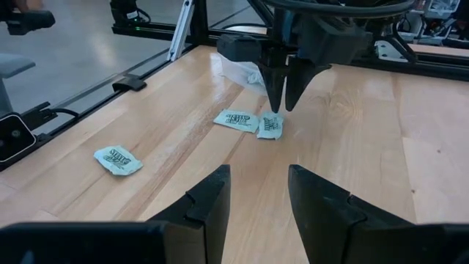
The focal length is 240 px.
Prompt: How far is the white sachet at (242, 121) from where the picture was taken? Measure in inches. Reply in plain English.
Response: The z-distance from the camera to the white sachet at (242, 121) is 13.0 inches.

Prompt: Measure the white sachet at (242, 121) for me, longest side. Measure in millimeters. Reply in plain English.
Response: The real-world length of the white sachet at (242, 121) comes to approximately 60 millimeters.

